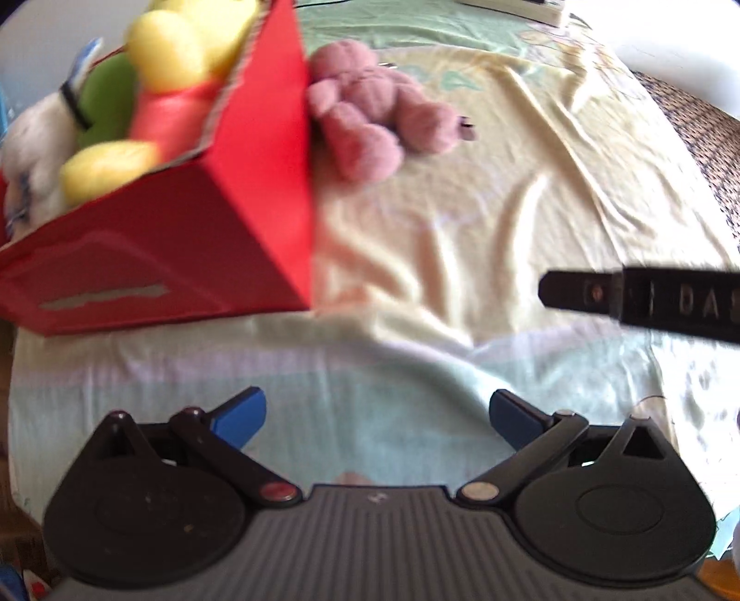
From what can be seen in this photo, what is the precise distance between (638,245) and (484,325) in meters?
0.141

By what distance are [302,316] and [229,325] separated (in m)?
0.049

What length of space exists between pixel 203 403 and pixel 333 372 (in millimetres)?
85

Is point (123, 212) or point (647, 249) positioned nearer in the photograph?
point (123, 212)

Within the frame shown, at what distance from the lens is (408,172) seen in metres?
0.231

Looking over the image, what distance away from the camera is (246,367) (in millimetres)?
189

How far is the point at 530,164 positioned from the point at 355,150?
134 mm

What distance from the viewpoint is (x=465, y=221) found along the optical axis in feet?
0.705

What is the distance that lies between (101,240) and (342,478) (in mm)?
162

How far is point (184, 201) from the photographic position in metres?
0.097

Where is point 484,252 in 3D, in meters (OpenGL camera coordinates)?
(0.066, 0.034, -0.207)

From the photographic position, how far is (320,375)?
185 mm

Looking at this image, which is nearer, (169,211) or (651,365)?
(169,211)

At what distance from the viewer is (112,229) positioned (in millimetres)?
100

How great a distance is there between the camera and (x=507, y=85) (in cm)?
26.7

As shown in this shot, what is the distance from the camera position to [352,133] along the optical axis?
0.660ft

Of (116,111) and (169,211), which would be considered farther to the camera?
(116,111)

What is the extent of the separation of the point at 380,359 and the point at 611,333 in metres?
0.157

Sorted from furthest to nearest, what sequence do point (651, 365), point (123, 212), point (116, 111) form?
point (651, 365)
point (116, 111)
point (123, 212)

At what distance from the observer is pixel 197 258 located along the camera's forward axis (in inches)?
5.18

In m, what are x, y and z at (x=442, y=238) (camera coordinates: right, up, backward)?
(0.039, 0.044, -0.212)

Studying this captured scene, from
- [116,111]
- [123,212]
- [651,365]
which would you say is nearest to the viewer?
[123,212]

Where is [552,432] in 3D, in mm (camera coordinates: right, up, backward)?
(46, -34, -80)
